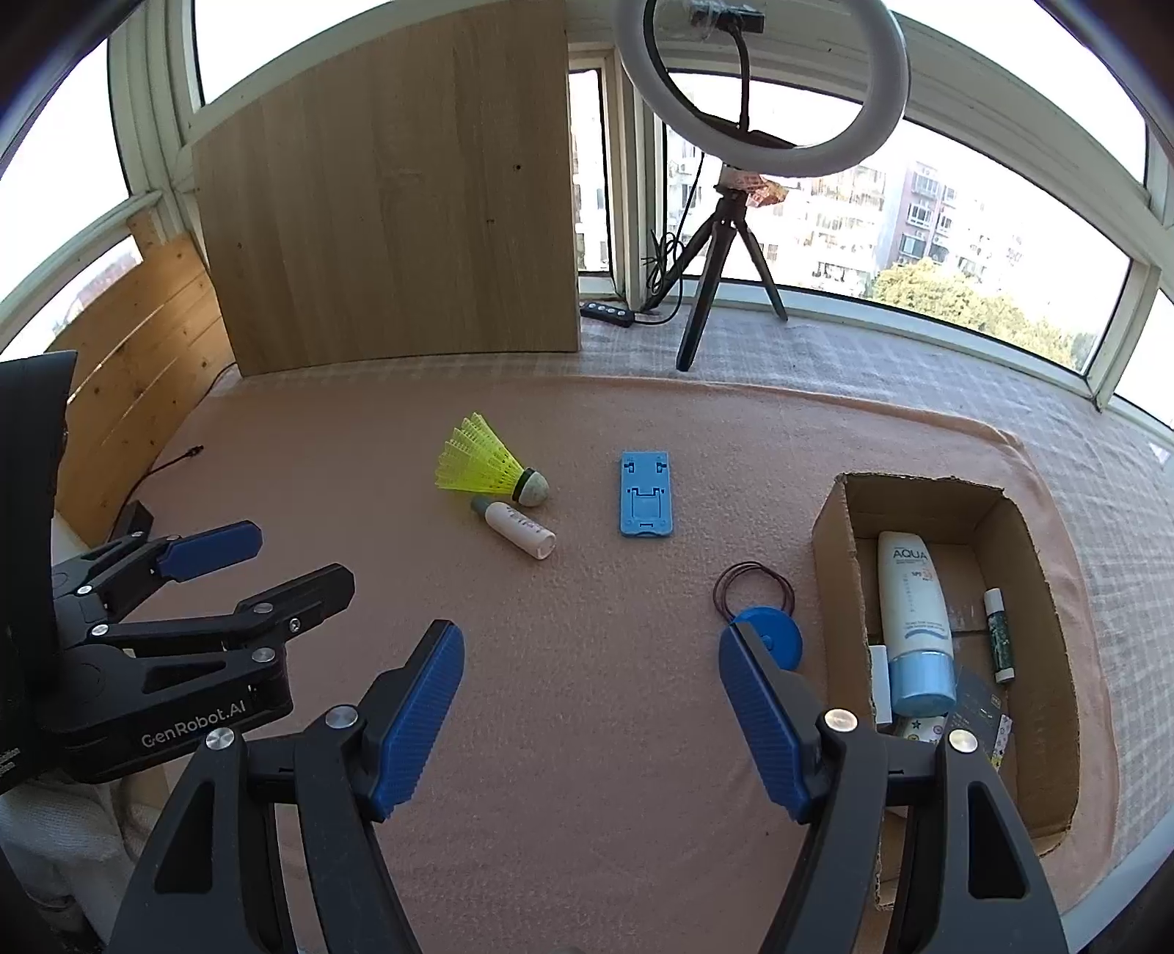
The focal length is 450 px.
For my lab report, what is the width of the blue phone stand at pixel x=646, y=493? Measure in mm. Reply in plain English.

The width of the blue phone stand at pixel x=646, y=493 is 38 millimeters.

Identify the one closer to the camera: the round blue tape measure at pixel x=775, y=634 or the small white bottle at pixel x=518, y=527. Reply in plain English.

Measured from the camera, the closer of the round blue tape measure at pixel x=775, y=634 and the small white bottle at pixel x=518, y=527 is the round blue tape measure.

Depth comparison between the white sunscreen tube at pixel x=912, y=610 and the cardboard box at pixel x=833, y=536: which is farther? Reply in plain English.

Comparing the cardboard box at pixel x=833, y=536 and the white sunscreen tube at pixel x=912, y=610, the more distant object is the cardboard box.

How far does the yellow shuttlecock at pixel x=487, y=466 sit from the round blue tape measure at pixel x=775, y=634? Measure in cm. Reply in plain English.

Straight-line distance, the round blue tape measure at pixel x=775, y=634 to the yellow shuttlecock at pixel x=487, y=466: 22.4 centimeters.

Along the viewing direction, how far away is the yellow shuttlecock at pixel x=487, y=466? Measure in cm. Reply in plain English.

Along the camera's viewing axis, the yellow shuttlecock at pixel x=487, y=466 is 31.9 centimeters out.

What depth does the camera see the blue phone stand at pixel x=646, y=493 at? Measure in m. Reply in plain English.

The z-distance from the camera to the blue phone stand at pixel x=646, y=493 is 0.333 meters.

